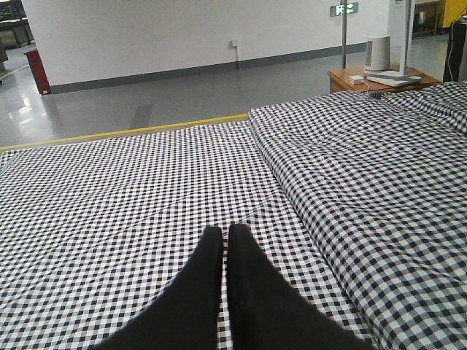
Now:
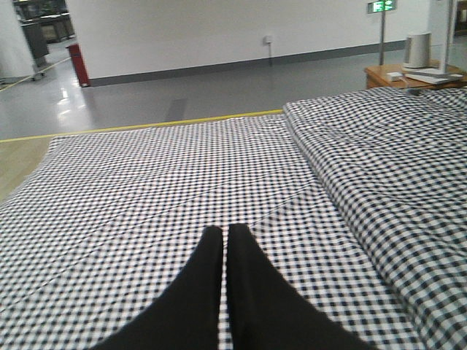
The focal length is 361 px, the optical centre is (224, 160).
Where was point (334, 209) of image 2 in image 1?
[298, 221]
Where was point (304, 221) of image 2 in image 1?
[268, 235]
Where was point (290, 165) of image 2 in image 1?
[254, 175]
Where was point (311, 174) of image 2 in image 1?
[276, 183]
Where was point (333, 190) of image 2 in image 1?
[296, 201]
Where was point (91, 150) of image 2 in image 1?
[48, 163]
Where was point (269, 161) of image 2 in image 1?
[234, 171]
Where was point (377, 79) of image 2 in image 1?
[340, 82]
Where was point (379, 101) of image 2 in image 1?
[341, 106]
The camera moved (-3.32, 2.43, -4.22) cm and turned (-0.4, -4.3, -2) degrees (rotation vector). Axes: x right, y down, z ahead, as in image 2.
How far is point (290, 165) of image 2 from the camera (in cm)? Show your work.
Match in image 1: (254, 175)
Lens distortion: small
Without the rotation = (254, 175) rotated by (0.4, 4.3, 2) degrees = (281, 174)
Shift in x = 281 − 290 = -9 px, too small to triangulate
Depth ≈ 113.1 cm
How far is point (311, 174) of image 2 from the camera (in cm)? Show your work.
Match in image 1: (276, 183)
Lens distortion: small
Without the rotation = (276, 183) rotated by (0.4, 4.3, 2) degrees = (303, 183)
Shift in y = 183 − 174 = 9 px, too small to triangulate
Depth ≈ 106.3 cm
